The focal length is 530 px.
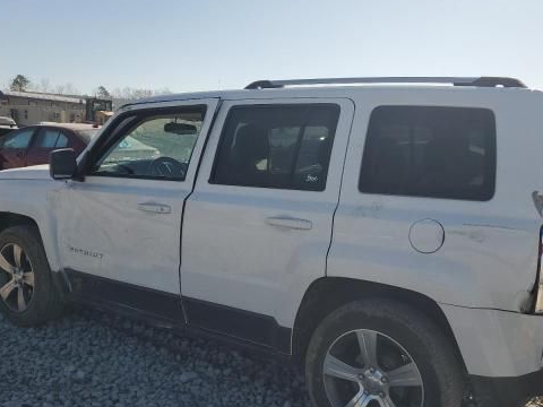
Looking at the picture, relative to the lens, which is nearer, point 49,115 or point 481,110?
point 481,110

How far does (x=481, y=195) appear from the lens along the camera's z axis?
2.48 m

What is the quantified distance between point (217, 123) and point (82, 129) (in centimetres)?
752

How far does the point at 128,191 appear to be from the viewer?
3.75 metres

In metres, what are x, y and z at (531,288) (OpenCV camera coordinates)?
(1.16, 0.38, 2.29)

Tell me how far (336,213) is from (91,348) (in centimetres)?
242

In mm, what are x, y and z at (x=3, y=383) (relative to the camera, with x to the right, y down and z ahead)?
(-1765, 1194, 3562)

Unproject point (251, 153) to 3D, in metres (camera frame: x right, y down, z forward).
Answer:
(-0.12, -0.31, 3.31)

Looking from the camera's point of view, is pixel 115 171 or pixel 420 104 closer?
pixel 420 104

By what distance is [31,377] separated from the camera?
3.67 m

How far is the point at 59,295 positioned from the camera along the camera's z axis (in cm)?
434

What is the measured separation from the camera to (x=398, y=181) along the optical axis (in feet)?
8.96

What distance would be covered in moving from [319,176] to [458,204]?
790 millimetres

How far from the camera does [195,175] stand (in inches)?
136

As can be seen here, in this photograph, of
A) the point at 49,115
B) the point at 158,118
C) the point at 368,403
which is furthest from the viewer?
the point at 49,115

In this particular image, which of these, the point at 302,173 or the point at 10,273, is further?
the point at 10,273

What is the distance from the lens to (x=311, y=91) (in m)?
3.11

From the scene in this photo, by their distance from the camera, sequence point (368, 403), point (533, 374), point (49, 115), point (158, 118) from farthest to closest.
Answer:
point (49, 115) > point (158, 118) > point (368, 403) > point (533, 374)

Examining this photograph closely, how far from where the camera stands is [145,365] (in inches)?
151

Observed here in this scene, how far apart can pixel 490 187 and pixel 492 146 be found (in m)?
0.20

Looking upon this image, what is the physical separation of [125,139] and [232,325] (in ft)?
5.61

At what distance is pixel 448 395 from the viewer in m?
2.53

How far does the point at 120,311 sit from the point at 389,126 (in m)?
2.37
